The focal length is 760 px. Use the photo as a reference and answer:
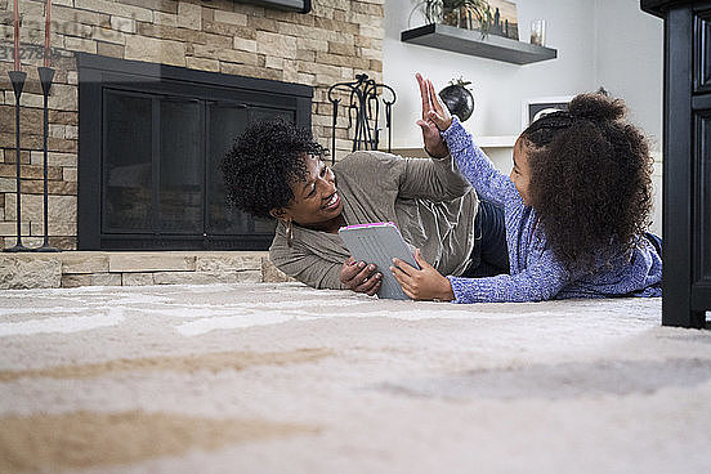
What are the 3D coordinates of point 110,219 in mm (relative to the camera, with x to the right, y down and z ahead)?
(-1011, -72, 3128)

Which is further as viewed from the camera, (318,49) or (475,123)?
(475,123)

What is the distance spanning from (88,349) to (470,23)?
3.64 m

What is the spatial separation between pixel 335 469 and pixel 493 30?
421cm

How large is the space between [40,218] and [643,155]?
231cm

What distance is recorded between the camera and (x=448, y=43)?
4240mm

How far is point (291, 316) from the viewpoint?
58.4 inches

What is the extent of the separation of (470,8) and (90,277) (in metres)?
2.63

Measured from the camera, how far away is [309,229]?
2.36m

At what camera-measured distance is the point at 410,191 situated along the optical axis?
7.50ft

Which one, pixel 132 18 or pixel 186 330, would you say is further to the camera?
pixel 132 18

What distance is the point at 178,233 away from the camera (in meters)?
3.27

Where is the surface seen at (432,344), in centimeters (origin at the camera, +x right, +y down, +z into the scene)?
(11, 15, 108)

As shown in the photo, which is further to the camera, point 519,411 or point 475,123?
point 475,123

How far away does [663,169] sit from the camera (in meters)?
1.34

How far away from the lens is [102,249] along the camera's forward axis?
3109mm

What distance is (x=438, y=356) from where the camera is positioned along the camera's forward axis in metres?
0.97

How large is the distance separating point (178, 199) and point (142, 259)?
518mm

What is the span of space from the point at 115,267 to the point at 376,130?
1586 millimetres

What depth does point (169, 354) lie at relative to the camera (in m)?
0.98

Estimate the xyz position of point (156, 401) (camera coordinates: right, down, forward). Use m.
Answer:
(-0.19, 0.15, 0.71)

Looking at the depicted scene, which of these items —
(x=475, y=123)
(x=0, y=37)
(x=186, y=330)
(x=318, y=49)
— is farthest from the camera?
(x=475, y=123)

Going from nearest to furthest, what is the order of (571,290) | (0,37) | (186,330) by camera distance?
(186,330)
(571,290)
(0,37)
